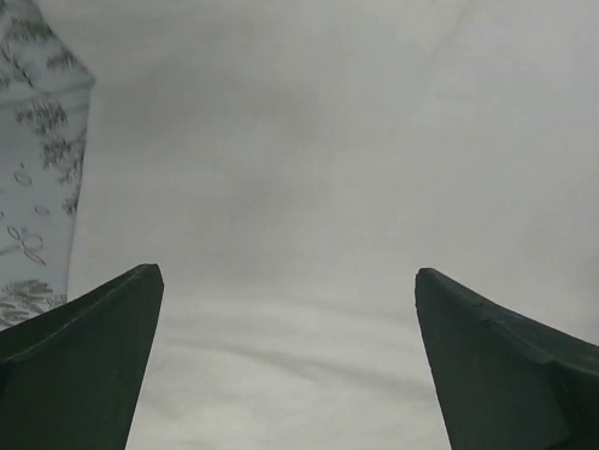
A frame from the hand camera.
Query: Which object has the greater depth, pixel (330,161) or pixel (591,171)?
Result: Pixel (591,171)
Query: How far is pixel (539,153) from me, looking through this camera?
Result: About 251 millimeters
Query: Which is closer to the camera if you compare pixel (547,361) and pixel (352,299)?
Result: Pixel (547,361)
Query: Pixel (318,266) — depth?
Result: About 243 millimeters
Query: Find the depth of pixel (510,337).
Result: About 91 millimeters
